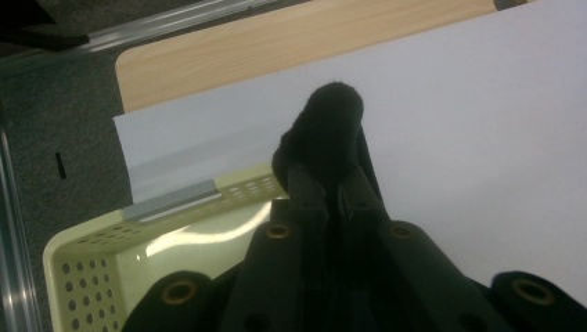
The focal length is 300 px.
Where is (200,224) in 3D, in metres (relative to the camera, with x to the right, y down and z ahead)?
(-0.101, 0.063, 0.325)

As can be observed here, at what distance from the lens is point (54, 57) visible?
1095 millimetres

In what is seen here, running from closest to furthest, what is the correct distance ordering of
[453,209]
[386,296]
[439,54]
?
[386,296] < [453,209] < [439,54]

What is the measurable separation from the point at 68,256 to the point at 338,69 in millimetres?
335

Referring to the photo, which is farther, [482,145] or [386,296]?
[482,145]

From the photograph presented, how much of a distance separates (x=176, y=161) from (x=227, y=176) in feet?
0.384

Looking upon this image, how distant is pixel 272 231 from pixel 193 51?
1.254 ft

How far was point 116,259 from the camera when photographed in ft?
1.020

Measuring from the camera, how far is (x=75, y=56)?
3.606 ft

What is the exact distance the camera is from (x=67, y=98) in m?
1.065

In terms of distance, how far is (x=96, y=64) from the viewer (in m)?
1.095

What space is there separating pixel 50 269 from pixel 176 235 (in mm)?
109

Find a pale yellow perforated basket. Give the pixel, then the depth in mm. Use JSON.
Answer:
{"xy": [97, 270], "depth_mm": 281}

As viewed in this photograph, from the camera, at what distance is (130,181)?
33.4cm

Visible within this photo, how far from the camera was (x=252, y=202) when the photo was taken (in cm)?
32.7

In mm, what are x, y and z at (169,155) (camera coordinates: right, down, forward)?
(-142, -12, 342)

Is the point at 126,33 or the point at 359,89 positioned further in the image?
the point at 126,33

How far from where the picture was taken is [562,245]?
0.331 m
